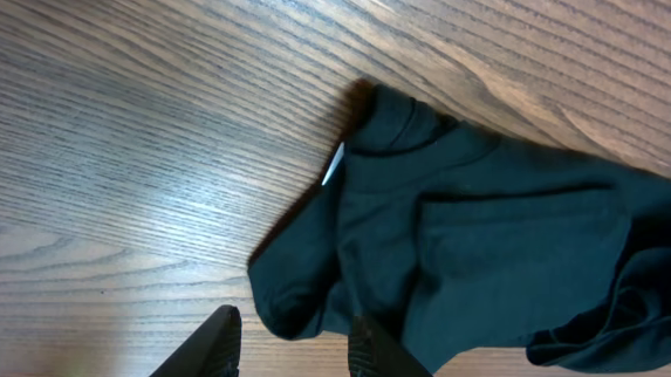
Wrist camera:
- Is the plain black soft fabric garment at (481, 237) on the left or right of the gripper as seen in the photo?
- Relative to my fingers, the plain black soft fabric garment at (481, 237) is on my right.
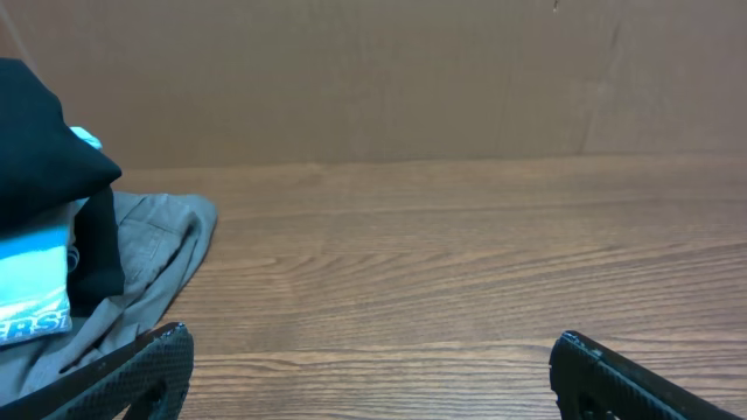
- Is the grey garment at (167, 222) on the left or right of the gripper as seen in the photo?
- Relative to my fingers, the grey garment at (167, 222) is on my left.
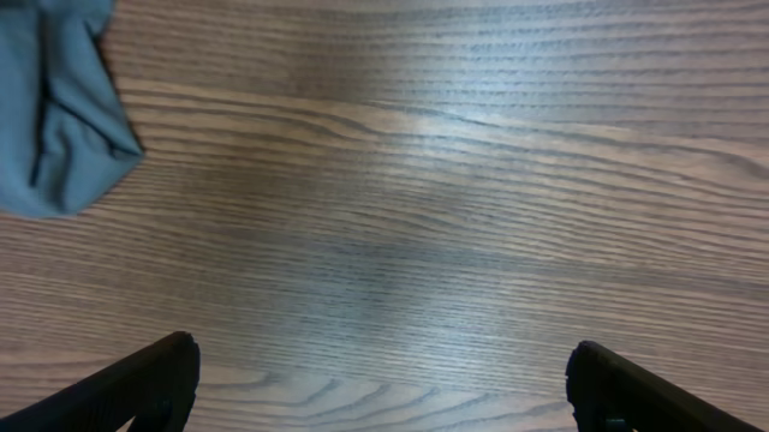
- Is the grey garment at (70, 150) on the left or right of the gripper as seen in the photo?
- Relative to my fingers, the grey garment at (70, 150) is on my left.
